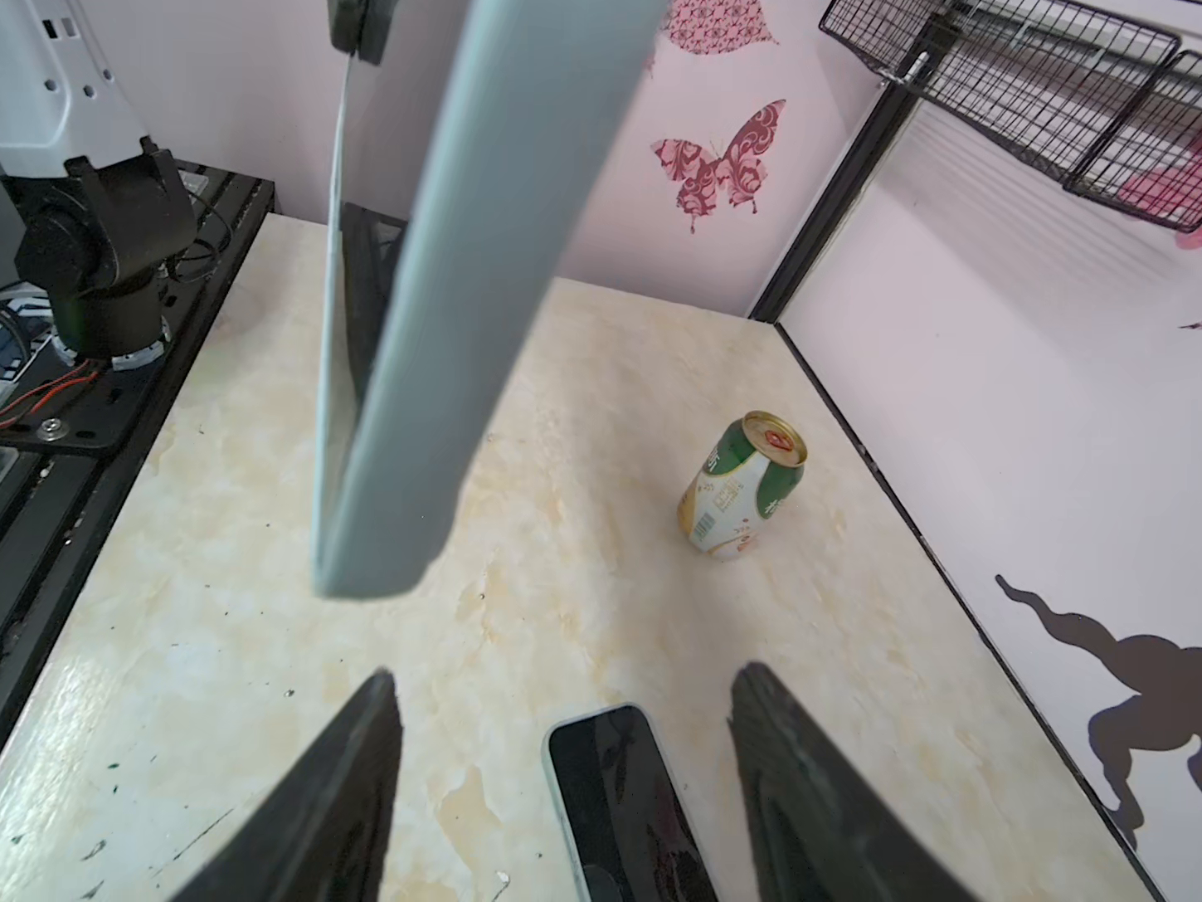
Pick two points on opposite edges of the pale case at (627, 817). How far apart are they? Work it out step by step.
Real size ≈ 6.7 cm
Endpoints: (572, 839), (678, 798)
Size in the image = √((678 - 572)² + (839 - 798)²) = 114 px
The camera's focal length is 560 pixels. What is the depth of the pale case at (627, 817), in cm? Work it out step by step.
Distance = focal length · real size / size in the image = 560 · 6.7 / 114 = 32.9 cm
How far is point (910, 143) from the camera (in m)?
0.728
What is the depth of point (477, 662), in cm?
35.7
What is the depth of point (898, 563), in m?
0.557
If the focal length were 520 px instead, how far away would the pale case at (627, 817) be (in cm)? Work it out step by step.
Distance = focal length · real size / size in the image = 520 · 6.7 / 114 = 30.6 cm
